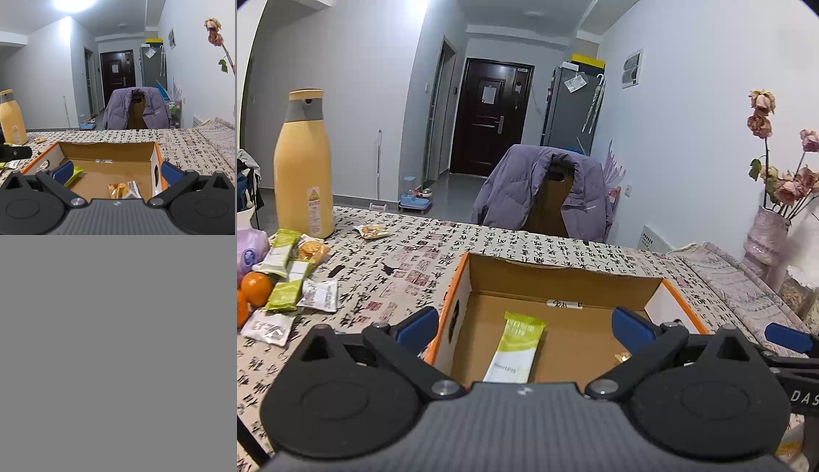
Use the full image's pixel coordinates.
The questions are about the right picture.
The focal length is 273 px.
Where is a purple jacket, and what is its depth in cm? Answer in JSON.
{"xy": [507, 189], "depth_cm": 116.5}
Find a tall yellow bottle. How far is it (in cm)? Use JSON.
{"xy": [302, 167], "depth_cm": 36.9}
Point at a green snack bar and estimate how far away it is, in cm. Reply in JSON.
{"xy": [517, 345], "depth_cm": 30.2}
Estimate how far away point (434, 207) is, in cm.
288.8
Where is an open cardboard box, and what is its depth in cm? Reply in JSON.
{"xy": [566, 271], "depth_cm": 40.3}
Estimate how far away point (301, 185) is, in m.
0.379
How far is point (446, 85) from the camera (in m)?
3.385
